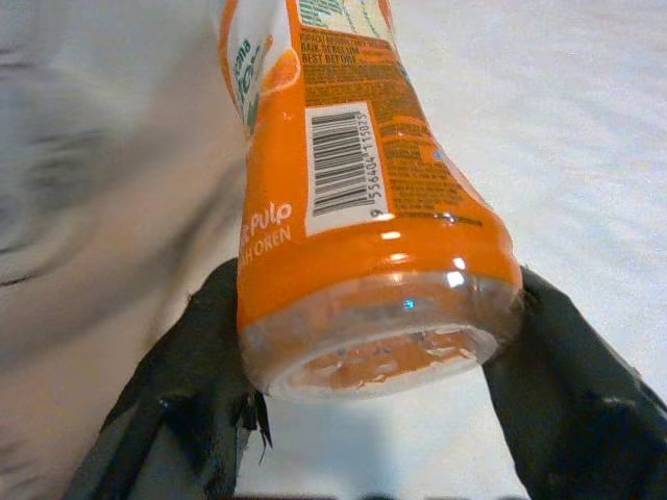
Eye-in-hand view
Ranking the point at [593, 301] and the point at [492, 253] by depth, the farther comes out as the point at [593, 301].
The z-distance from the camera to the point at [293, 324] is 2.5 inches.
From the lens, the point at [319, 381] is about 3.2 inches away.
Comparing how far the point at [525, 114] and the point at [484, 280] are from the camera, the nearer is the point at [484, 280].
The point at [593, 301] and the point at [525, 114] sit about 8.1 inches from each other.
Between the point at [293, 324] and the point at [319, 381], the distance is 0.9 inches.
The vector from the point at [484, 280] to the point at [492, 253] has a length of 0.2 inches.
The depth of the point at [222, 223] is 10.5 inches.
